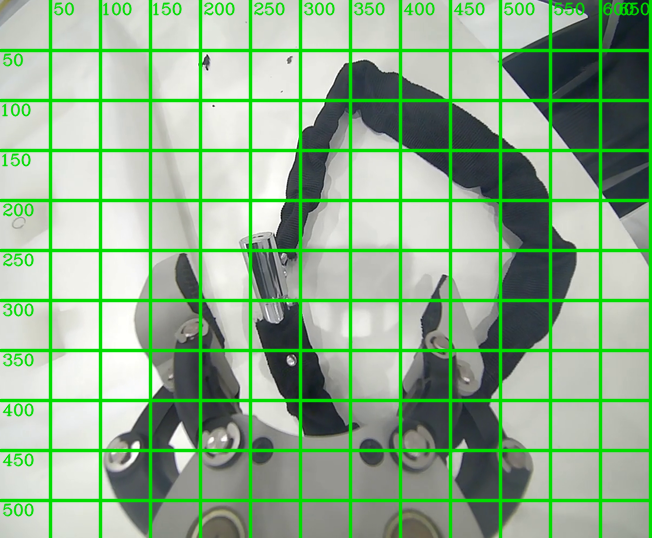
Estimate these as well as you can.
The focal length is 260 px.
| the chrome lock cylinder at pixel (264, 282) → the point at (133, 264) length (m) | 0.082 |
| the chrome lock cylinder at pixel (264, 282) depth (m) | 0.135 |
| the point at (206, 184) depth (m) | 0.191 |
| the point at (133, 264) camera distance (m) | 0.145 |
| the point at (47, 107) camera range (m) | 0.185 |
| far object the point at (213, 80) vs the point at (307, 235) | point at (213, 80) |
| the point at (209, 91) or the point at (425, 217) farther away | point at (209, 91) |
